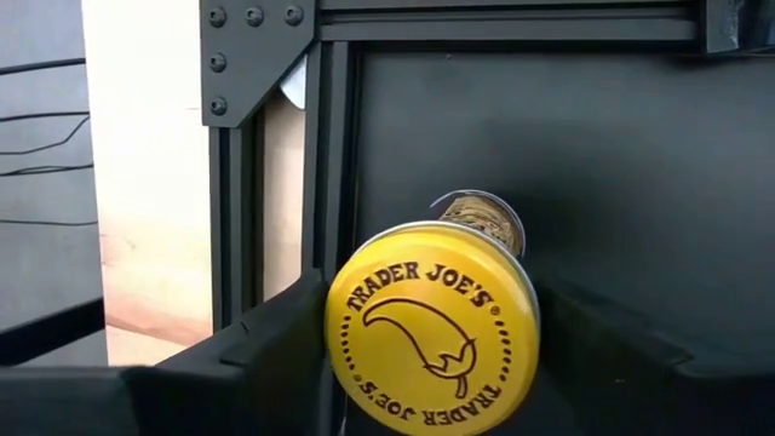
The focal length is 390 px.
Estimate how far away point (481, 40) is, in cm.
15.6
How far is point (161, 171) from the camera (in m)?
0.23
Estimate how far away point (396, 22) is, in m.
0.16
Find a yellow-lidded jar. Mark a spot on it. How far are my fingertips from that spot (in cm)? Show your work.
Where the fingertips would meet: at (427, 290), depth ≈ 11.0 cm
Yellow-lidded jar: at (432, 330), depth ≈ 8.2 cm
Forward = object depth - fingertip depth = 8.2 - 11.0 = -2.8 cm
Right of the fingertips ≈ -0.1 cm
Down from the fingertips ≈ 0.3 cm
Distance = √(forward² + right² + down²) = √((-2.8)² + (-0.1)² + 0.3²) = 2.8 cm
